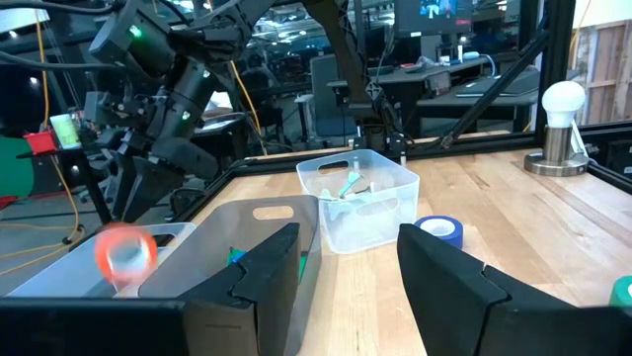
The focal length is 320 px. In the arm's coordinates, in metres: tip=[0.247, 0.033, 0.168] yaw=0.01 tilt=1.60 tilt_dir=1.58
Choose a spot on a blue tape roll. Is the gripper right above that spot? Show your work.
Blue tape roll: pixel (441, 226)
Where the gripper would land: below the image
Error right in the image: about 0.127 m
Error up in the image: about 0.270 m
Image right, in the arm's axes = (cos(yaw), sin(yaw)) = (cos(0.01), sin(0.01)) = (1.000, 0.010)
Image up, in the arm's axes = (-sin(yaw), cos(yaw)) = (-0.010, 1.000)
Move = error right * image right + error up * image up = 0.127 * (1.000, 0.010) + 0.270 * (-0.010, 1.000) = (0.124, 0.271) m
Target = tip + move = (0.247, 0.033) + (0.124, 0.271) = (0.371, 0.304) m
Length of the move = sqrt(0.124^2 + 0.271^2) = 0.298 m
Lined up (within 0.02 m)? 0.298 >= 0.02, so no
